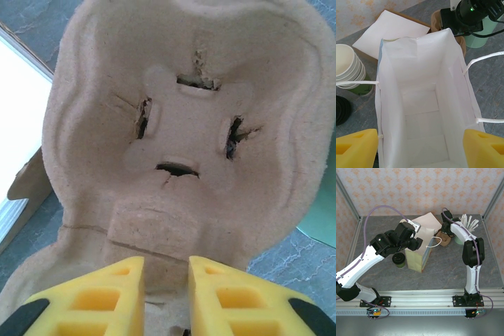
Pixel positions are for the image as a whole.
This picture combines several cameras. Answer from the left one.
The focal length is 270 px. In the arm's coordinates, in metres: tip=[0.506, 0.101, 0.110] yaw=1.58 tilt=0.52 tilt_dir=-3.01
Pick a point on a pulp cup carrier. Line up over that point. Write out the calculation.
Pulp cup carrier: at (185, 119)
Going straight down, the gripper lands at: (167, 268)
Error right in the image ≈ 0.006 m
Error up in the image ≈ 0.061 m
Image right, in the arm's axes = (cos(yaw), sin(yaw)) = (cos(1.58), sin(1.58)) = (-0.009, 1.000)
Image up, in the arm's axes = (-sin(yaw), cos(yaw)) = (-1.000, -0.009)
Move = error right × image right + error up × image up = 0.006 × (-0.009, 1.000) + 0.061 × (-1.000, -0.009) = (-0.061, 0.005) m
New position = tip + move = (0.506, 0.101) + (-0.061, 0.005) = (0.445, 0.106) m
Length of the move = √((-0.061)² + 0.005²) = 0.061 m
Lined up to begin with (within 0.02 m)? 0.061 ≥ 0.02, so no
